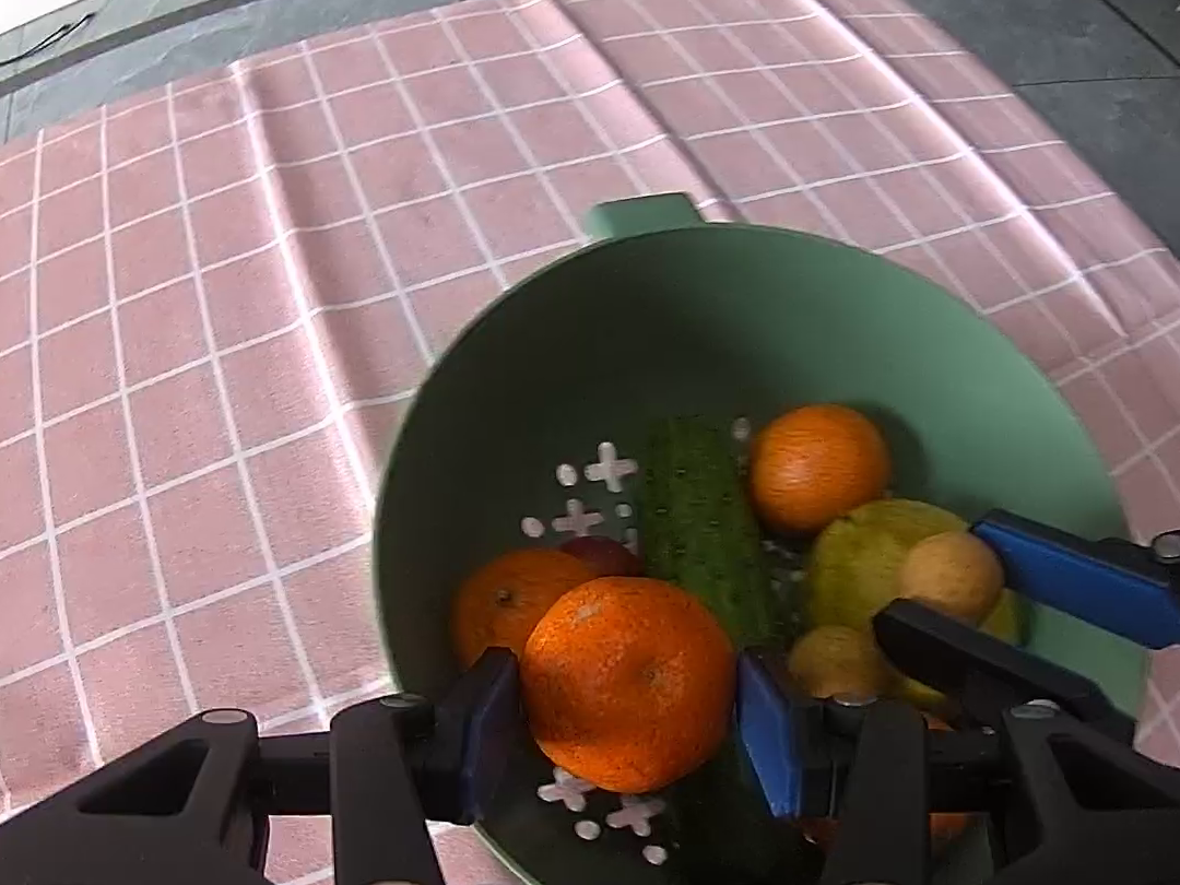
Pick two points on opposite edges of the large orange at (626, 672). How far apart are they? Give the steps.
Real size ≈ 4.1 cm
Edge pixels: (626, 575), (626, 794)
Size in pixels = 794 - 575 = 219 px
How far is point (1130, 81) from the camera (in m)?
1.367
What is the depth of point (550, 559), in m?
0.201
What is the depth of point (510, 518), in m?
0.240
